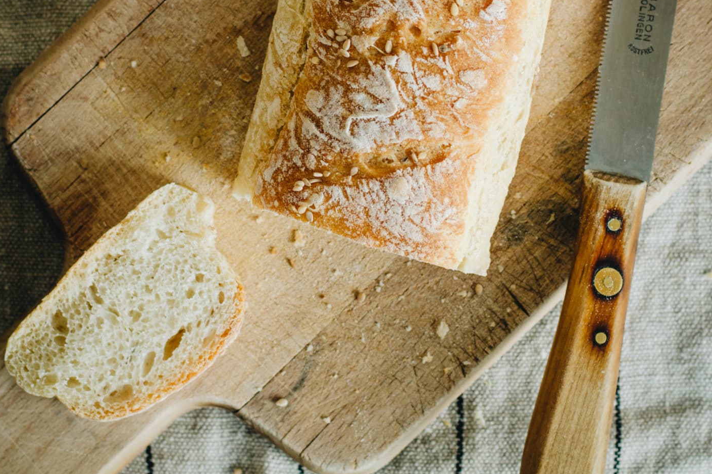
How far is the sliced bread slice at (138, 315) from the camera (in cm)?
67.6
